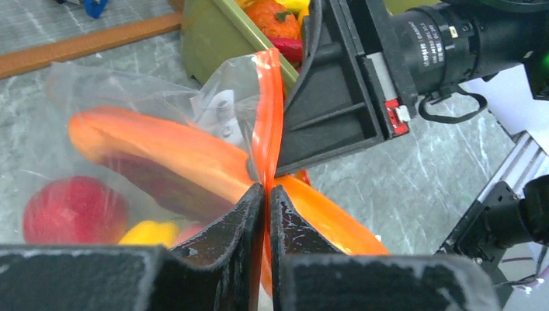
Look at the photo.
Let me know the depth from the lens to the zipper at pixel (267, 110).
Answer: I'd say 0.165 m.
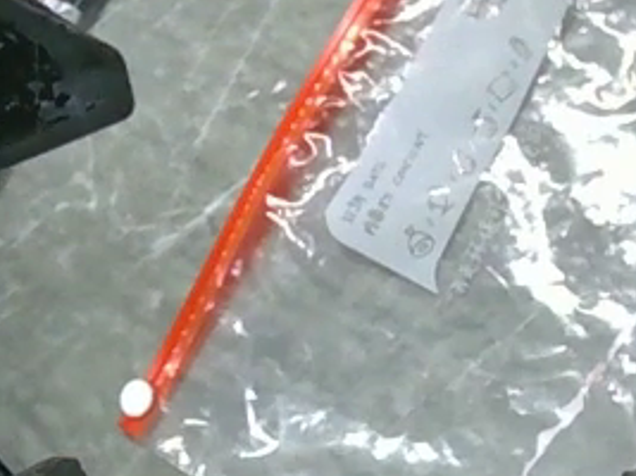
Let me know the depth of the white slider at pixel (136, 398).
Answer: I'd say 0.438 m.
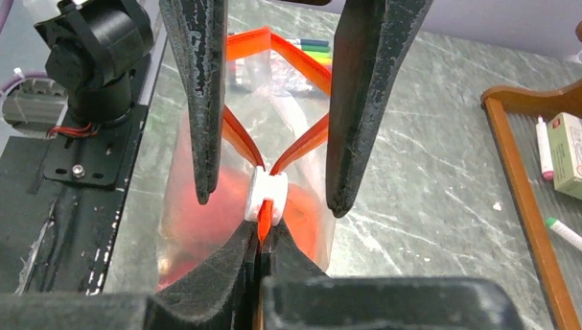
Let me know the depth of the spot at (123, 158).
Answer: I'd say 0.434 m.
